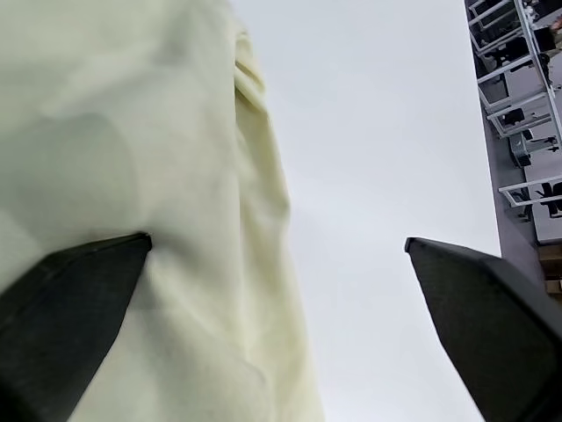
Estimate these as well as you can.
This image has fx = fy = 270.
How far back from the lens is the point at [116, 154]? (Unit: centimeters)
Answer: Estimated at 8.1 cm.
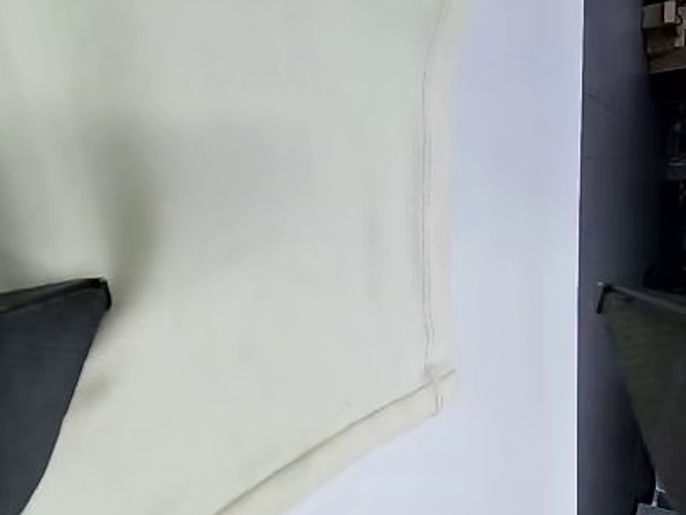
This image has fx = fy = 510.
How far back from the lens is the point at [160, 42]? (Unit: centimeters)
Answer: Estimated at 10.1 cm.
